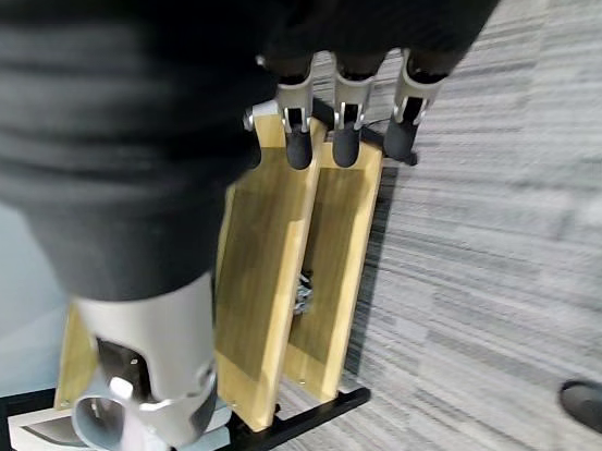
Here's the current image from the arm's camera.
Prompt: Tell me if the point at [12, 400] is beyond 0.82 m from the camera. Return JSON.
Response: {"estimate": false}

